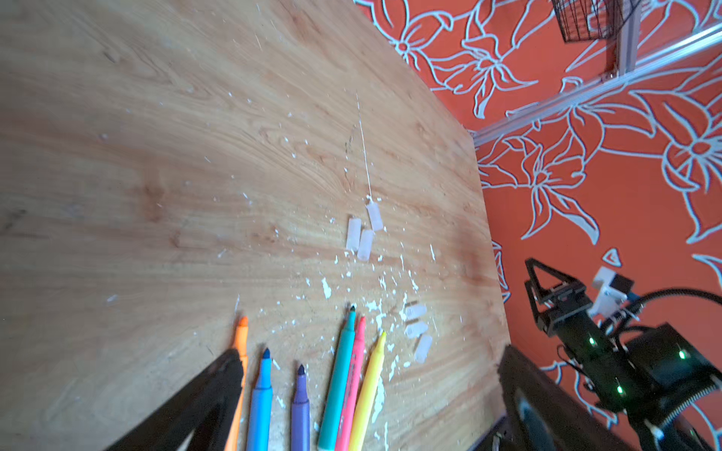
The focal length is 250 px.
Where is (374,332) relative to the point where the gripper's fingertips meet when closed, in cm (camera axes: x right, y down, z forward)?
(1.0, 8.4, 22.1)

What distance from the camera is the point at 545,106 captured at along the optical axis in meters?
0.780

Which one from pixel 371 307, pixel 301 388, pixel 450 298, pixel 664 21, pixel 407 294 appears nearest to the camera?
pixel 301 388

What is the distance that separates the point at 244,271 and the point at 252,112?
15.0 centimetres

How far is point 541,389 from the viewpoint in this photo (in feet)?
0.243

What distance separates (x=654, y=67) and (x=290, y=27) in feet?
2.896

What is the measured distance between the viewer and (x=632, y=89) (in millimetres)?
667

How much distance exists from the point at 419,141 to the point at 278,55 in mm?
324

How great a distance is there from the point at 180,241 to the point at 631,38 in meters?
0.904

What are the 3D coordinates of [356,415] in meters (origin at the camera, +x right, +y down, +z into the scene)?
(-0.011, 0.191, 0.261)

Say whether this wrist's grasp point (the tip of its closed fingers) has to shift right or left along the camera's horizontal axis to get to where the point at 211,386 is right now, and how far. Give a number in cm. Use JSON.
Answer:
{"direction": "left", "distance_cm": 4.6}

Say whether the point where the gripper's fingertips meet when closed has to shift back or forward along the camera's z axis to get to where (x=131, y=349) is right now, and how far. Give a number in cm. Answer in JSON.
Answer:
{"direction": "forward", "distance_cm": 6.2}

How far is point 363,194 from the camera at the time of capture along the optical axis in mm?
360

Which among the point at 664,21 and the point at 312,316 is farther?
the point at 664,21

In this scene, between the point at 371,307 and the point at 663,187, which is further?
the point at 663,187

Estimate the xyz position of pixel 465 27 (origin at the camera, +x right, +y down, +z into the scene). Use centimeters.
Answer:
(21.6, -39.1, 55.9)

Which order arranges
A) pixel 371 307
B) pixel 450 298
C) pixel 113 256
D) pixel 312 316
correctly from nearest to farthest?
pixel 113 256, pixel 312 316, pixel 371 307, pixel 450 298

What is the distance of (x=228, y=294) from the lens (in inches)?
8.01

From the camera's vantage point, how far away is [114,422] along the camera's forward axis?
14.5cm

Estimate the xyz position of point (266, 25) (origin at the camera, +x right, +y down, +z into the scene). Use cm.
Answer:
(-11.9, -21.0, 29.7)

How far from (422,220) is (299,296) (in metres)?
0.288

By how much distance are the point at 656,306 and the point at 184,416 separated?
34.42 inches

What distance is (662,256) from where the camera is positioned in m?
0.579

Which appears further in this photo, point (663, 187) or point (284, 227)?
point (663, 187)

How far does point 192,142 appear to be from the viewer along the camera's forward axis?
0.686 ft

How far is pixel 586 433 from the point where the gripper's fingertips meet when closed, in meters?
0.063

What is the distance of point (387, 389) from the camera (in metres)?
0.309
